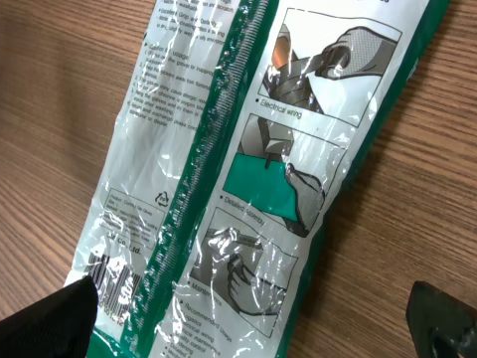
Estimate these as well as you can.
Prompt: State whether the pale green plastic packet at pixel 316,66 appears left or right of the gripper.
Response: Right.

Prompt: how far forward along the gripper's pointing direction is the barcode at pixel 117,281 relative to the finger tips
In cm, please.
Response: 6.3 centimeters.

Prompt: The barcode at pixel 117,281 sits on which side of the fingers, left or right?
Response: Left.

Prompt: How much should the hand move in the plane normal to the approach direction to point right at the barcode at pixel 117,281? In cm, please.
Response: 7.4 centimeters left, 5.3 centimeters down.

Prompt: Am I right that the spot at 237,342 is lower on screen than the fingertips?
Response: Yes.

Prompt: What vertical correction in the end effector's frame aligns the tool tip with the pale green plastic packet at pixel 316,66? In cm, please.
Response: 5.8 centimeters up.

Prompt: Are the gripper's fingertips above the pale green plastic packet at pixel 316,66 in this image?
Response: No.

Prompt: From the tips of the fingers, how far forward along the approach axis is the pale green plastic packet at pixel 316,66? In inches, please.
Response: 2.6 inches.

